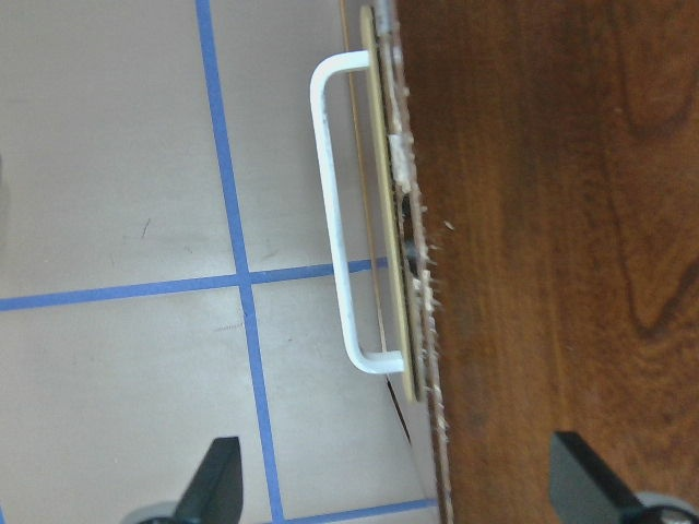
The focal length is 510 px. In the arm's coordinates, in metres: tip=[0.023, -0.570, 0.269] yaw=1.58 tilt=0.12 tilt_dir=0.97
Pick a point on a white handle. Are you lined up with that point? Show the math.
White handle: at (372, 362)
Where the gripper would land: (355, 331)
Offset right in the picture ≈ 0.009 m
Offset up in the picture ≈ -0.017 m
Picture right, in the arm's axes = (cos(yaw), sin(yaw)) = (cos(1.58), sin(1.58)) = (-0.009, 1.000)
Picture up, in the arm's axes = (-sin(yaw), cos(yaw)) = (-1.000, -0.009)
Move = offset right · picture right + offset up · picture up = 0.009 · (-0.009, 1.000) + (-0.017) · (-1.000, -0.009) = (0.017, 0.009) m
New position = tip + move = (0.023, -0.570) + (0.017, 0.009) = (0.040, -0.561) m
Length of the move = √(0.017² + 0.009²) = 0.019 m
Lined up (within 0.02 m)? 0.019 < 0.02, so yes
